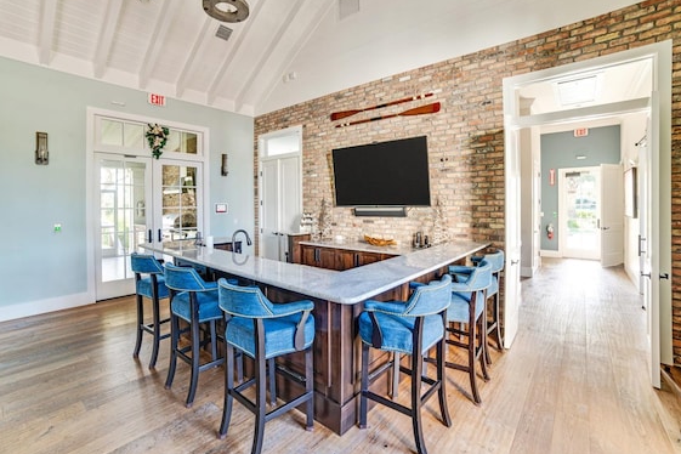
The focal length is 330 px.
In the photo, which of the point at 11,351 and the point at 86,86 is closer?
the point at 11,351

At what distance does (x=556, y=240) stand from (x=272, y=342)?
9.15 meters

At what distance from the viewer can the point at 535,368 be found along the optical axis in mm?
2939

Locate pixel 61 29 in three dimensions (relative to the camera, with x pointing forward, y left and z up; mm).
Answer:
(4157, 3587, 2542)

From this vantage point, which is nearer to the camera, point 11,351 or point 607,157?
point 11,351

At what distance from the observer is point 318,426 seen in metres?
2.18

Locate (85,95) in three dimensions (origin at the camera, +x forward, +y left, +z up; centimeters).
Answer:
(464, 363, 188)

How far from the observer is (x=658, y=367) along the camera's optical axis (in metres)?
2.60

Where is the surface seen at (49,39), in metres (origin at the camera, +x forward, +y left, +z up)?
(4.06, 3.65, 2.35)

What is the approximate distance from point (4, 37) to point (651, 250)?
724 centimetres

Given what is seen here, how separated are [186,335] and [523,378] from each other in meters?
3.24

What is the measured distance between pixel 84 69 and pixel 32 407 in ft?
14.4

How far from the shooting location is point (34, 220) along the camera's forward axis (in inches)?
171

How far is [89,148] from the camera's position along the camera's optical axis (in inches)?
185

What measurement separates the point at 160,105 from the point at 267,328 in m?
4.95

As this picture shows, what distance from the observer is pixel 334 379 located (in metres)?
2.10

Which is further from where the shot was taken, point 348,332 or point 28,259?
point 28,259

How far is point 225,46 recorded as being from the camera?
525 centimetres

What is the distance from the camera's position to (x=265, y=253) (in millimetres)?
6751

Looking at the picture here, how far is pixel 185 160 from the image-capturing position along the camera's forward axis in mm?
5750

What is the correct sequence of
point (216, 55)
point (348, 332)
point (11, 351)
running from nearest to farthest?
point (348, 332) → point (11, 351) → point (216, 55)

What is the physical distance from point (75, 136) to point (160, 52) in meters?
1.71

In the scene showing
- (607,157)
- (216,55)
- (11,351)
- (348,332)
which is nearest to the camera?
(348,332)
